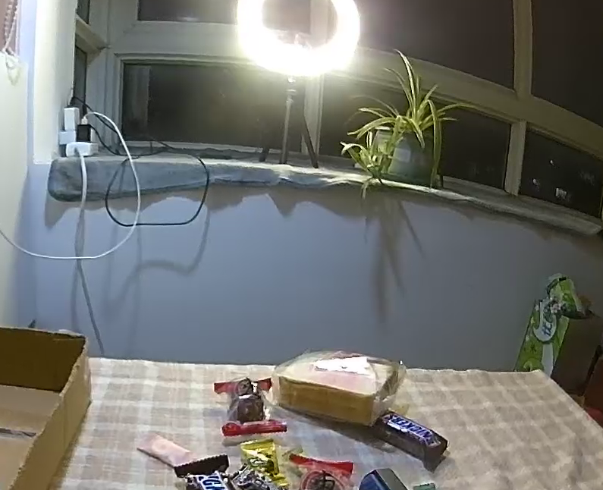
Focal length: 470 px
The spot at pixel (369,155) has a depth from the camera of 86.8 cm.
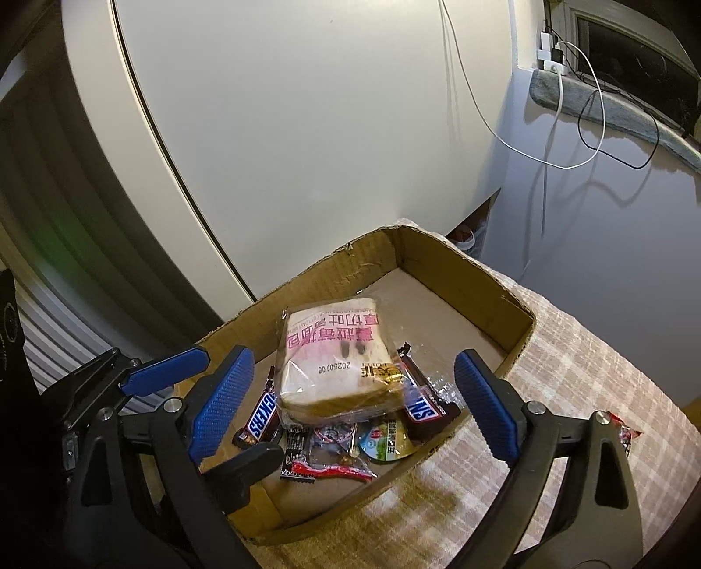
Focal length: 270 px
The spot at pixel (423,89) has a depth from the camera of 26.8 cm.
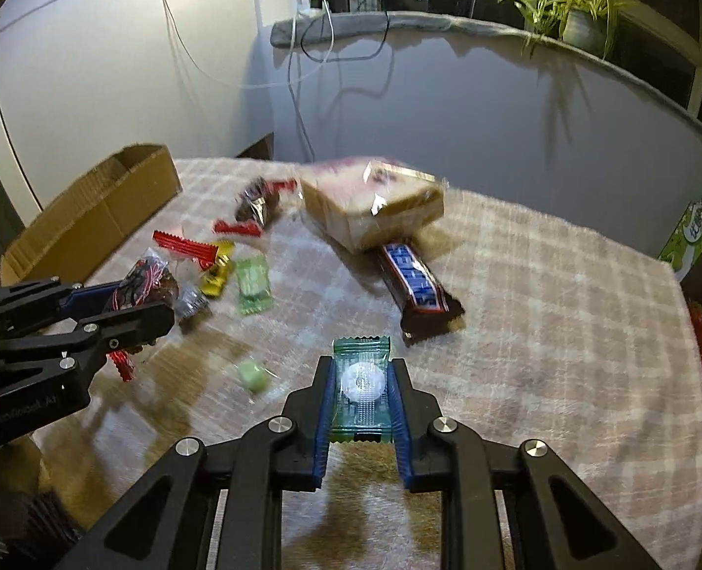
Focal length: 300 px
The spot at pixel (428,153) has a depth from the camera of 65.0 cm.
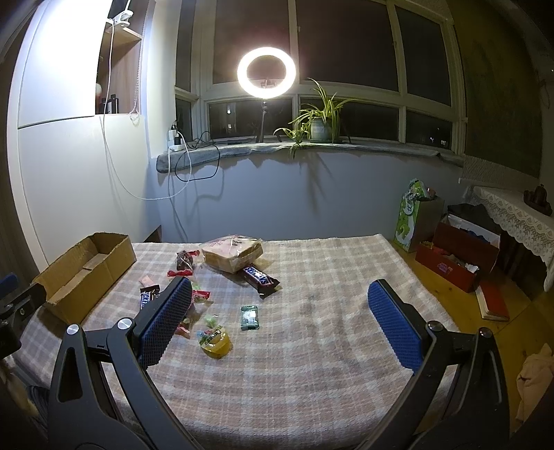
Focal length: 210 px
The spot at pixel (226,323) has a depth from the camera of 27.7 cm.
